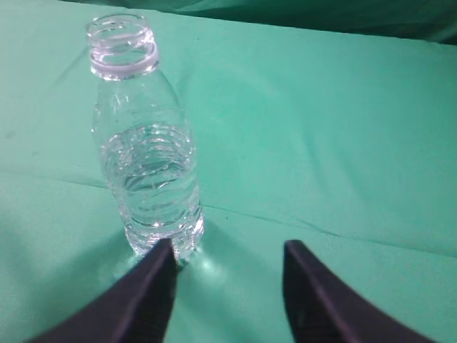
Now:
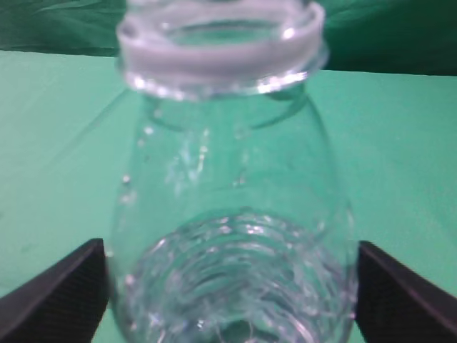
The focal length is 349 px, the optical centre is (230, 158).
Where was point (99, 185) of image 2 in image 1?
[80, 113]
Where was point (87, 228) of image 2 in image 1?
[73, 141]
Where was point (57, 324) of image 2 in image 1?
on the gripper
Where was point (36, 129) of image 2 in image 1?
[26, 68]
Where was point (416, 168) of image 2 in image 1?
[304, 107]
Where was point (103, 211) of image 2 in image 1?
[84, 130]
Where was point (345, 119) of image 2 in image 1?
[267, 68]
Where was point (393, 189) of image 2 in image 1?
[284, 120]
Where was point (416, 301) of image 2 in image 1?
on the gripper
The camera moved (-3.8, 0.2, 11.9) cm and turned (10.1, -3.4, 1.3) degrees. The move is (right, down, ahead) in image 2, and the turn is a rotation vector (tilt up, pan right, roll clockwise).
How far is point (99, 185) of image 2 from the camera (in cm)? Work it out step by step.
In image 1: (80, 113)
Lens distortion: small
With the camera's turn undone = (80, 113) rotated by (-10.1, 3.4, -1.3) degrees = (105, 178)
Shift in y = 178 - 185 = -7 px, too small to triangulate
Depth by eye ~ 27.9 cm
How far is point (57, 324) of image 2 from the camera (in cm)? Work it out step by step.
In image 1: it moves with the camera, so can't triangulate
Depth by eye ~ 7.1 cm
